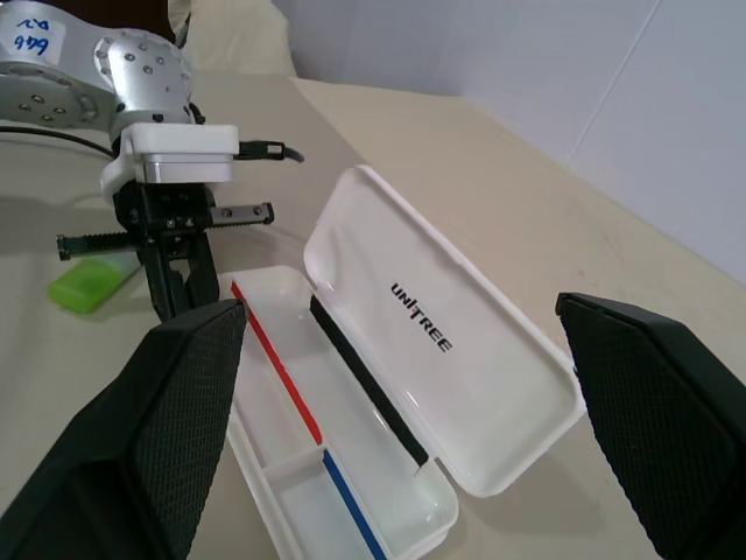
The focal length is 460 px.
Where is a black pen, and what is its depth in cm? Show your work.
Location: (361, 379)
Endpoints: (310, 301), (423, 464)
Apparent size = √((423 − 310)² + (464 − 301)²) = 198 px
Actual size ≈ 13.2 cm
Depth = focal length × actual size ÷ apparent size = 460 × 13.2 ÷ 198 = 30.7 cm
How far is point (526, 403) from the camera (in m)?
0.221
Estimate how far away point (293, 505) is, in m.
0.225
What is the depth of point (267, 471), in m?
0.233
